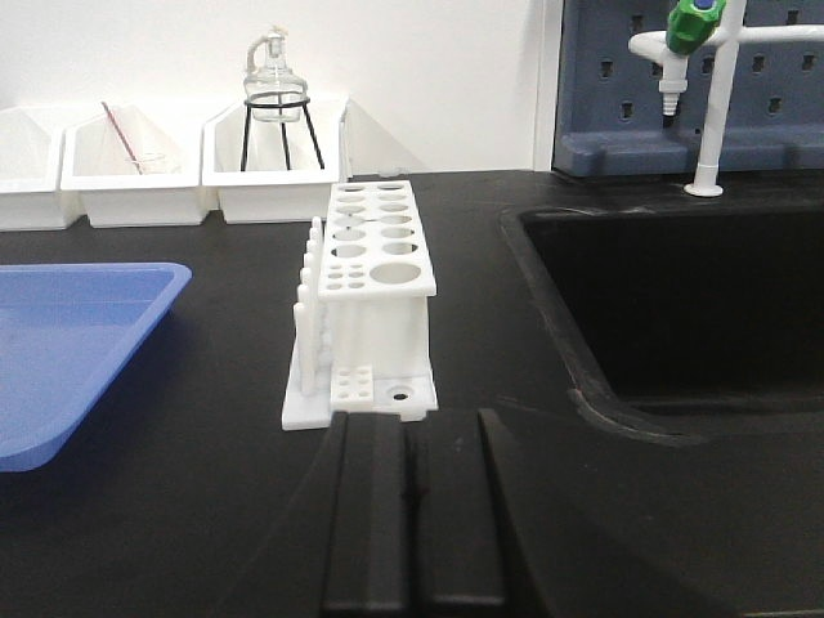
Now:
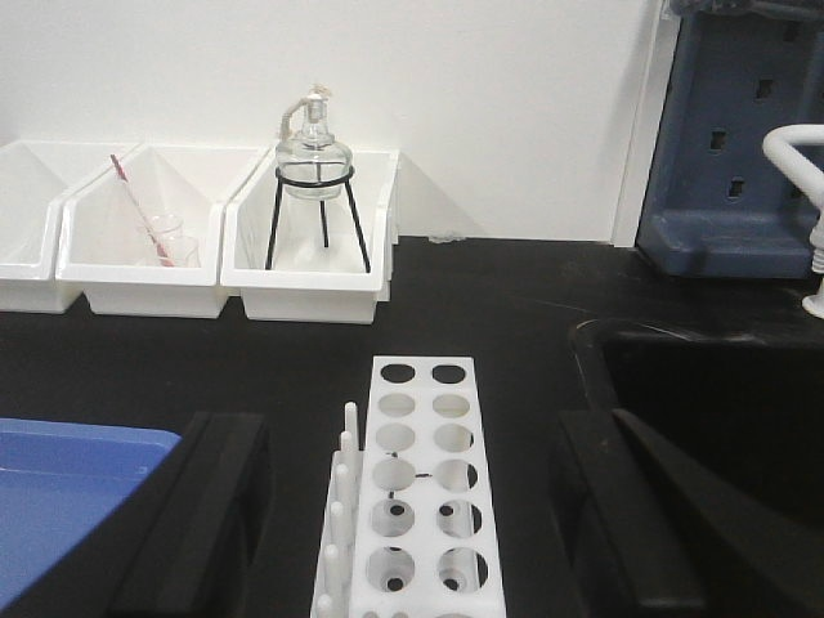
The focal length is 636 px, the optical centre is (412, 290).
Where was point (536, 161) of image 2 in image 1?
[463, 100]
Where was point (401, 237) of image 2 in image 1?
[355, 175]
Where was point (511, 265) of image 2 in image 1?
[449, 185]
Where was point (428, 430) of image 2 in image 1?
[374, 207]
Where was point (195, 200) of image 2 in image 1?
[173, 151]
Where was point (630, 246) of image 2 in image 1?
[548, 170]
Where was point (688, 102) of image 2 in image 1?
[578, 37]
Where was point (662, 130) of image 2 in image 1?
[561, 64]
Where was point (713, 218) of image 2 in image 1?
[611, 135]
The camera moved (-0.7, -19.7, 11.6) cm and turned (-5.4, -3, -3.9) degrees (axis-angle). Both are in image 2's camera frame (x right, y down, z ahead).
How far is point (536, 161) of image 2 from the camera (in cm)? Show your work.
Match in image 1: (463, 100)
Lens distortion: small
With the camera's turn undone = (463, 100) rotated by (5.4, 3, 3.9) degrees = (514, 37)
Disparity in y = 37 - 161 = -124 px
Pixels from centre = 37 - 290 = -253 px
Depth = (focal length · move down - pixels from centre · move ahead) / disparity = (636 · (-19.7) - (-253) · 11.6) / (-124) = (-12529.2 - (-2934.8)) / (-124) = -9594.4 / (-124) = 77.4 cm
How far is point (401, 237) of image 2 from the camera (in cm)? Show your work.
Match in image 1: (355, 175)
Lens distortion: small
With the camera's turn undone = (355, 175) rotated by (5.4, 3, 3.9) degrees = (398, 110)
Disparity in y = 110 - 237 = -127 px
Pixels from centre = 110 - 290 = -180 px
Depth = (focal length · move down - pixels from centre · move ahead) / disparity = (636 · (-19.7) - (-180) · 11.6) / (-127) = (-12529.2 - (-2088)) / (-127) = -10441.2 / (-127) = 82.2 cm
